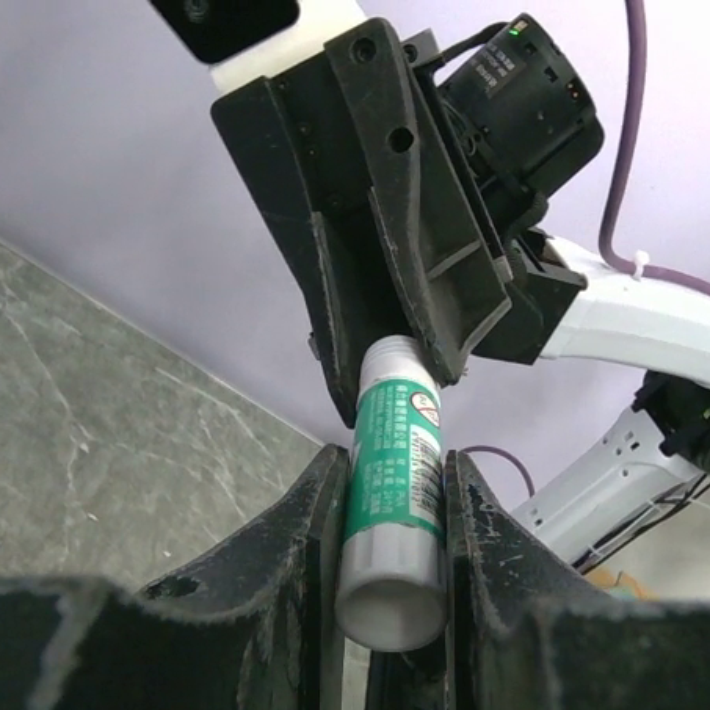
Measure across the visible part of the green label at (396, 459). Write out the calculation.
Physical span ~ 1.7 cm
Edges: (355, 459), (441, 459)
Apparent span = 441 - 355 = 86 px
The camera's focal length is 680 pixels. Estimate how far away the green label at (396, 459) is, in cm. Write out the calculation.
Depth = focal length * physical span / apparent span = 680 * 1.7 / 86 = 13.4 cm
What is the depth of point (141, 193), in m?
0.742
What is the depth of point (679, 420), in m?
0.514
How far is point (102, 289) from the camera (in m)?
0.796
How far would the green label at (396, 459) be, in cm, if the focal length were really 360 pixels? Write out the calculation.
Depth = focal length * physical span / apparent span = 360 * 1.7 / 86 = 7.1 cm
